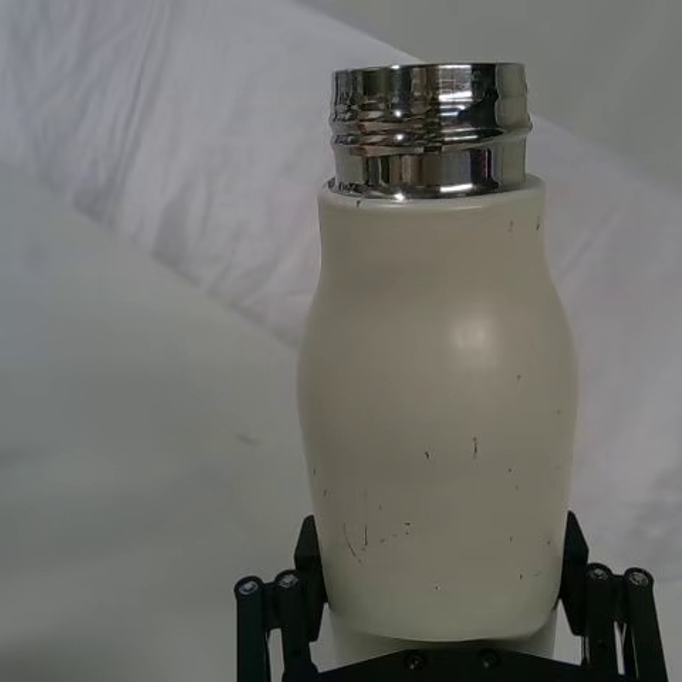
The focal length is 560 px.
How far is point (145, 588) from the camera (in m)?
0.283
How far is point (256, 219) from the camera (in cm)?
63.8
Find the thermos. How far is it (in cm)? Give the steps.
Pixel: (441, 442)
Opposite edges: (437, 64), (437, 641)
Size in the image = 641 - 64 = 577 px
Physical size ≈ 13.0 cm
Distance = focal length · physical size / size in the image = 560 · 13.0 / 577 = 12.6 cm
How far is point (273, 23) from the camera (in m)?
0.586
